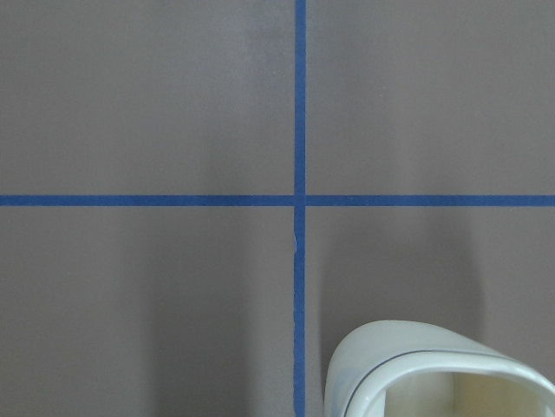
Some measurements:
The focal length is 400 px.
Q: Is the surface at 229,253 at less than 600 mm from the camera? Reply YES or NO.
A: YES.
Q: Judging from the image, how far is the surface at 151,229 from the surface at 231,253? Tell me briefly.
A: Roughly 76 mm.
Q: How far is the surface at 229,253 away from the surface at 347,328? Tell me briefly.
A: Somewhere around 124 mm.
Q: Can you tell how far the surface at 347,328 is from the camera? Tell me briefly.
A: It's roughly 353 mm from the lens.
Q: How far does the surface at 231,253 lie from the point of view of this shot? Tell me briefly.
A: Maybe 361 mm.
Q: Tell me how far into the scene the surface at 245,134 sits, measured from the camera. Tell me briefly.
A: 370 mm or so.
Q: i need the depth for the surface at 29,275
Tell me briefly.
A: Roughly 365 mm from the viewpoint.
